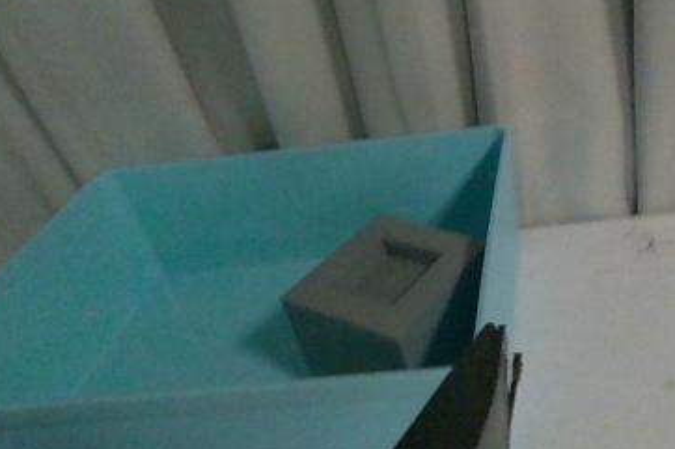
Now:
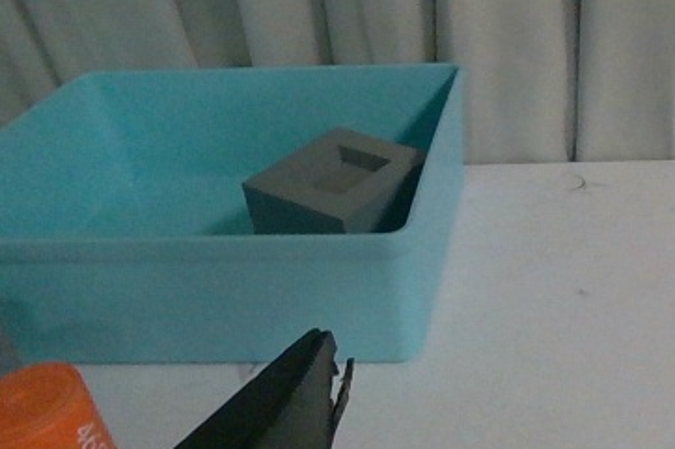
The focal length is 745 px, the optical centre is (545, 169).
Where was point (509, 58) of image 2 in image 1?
[559, 113]
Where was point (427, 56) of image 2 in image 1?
[468, 116]
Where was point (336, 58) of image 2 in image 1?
[368, 124]
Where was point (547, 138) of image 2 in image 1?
[604, 192]
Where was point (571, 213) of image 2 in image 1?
[644, 280]
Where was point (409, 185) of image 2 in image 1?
[468, 284]
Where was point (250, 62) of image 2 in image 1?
[277, 142]
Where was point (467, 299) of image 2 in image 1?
[542, 399]
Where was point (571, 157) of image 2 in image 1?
[633, 210]
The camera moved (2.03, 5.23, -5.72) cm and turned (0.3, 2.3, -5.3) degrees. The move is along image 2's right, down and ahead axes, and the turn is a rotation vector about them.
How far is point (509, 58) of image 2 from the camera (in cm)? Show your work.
Same point in image 1: (559, 113)
Lens distortion: small
Corrected for the turn = (559, 113) rotated by (-0.3, -2.3, 5.3) degrees = (534, 117)
Parallax in y = 117 - 58 = 59 px
Pixels from centre = 117 - 169 = -52 px
Depth = (focal length * move down - pixels from centre * move ahead) / parallax = (745 * 5.23 - (-52) * (-5.72)) / 59 = (3896.35 - 297.44) / 59 = 3598.91 / 59 = 61.0 cm
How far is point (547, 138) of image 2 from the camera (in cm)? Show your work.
Same point in image 1: (604, 192)
Lens distortion: small
Corrected for the turn = (604, 192) rotated by (-0.3, -2.3, 5.3) degrees = (571, 200)
Parallax in y = 200 - 138 = 62 px
Pixels from centre = 200 - 169 = 31 px
Depth = (focal length * move down - pixels from centre * move ahead) / parallax = (745 * 5.23 - 31 * (-5.72)) / 62 = (3896.35 - (-177.32)) / 62 = 4073.67 / 62 = 65.7 cm
